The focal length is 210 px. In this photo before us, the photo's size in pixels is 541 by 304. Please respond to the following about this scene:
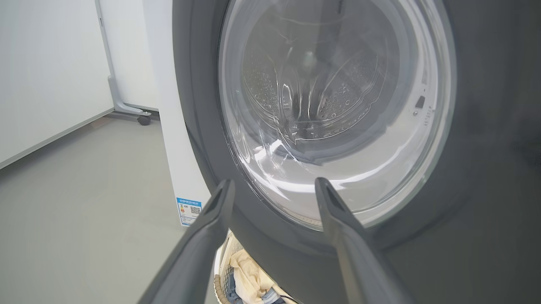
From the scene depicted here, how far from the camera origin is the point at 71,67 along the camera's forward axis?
79.5 centimetres

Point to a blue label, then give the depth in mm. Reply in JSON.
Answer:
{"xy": [188, 210], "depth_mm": 548}

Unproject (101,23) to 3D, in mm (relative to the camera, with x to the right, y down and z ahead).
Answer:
(-763, -633, 874)

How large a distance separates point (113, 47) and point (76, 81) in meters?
0.236

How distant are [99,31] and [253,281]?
1.214 metres

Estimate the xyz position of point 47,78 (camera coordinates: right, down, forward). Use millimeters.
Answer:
(-831, -319, 711)

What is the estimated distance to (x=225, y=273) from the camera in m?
0.411

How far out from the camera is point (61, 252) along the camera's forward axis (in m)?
0.499

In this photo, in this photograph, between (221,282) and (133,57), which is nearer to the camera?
(221,282)

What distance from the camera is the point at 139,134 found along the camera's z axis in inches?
39.96

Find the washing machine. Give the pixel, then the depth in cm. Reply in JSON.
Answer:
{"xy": [169, 106], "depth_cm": 39.2}

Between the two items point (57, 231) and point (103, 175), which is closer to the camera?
point (57, 231)

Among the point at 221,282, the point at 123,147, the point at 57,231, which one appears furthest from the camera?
the point at 123,147

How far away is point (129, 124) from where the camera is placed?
107.7 centimetres

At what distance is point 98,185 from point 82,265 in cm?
30.8

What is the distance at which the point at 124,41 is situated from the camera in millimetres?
910

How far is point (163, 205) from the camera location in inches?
26.36

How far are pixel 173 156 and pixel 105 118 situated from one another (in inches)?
38.19

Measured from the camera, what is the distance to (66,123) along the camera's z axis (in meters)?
0.822
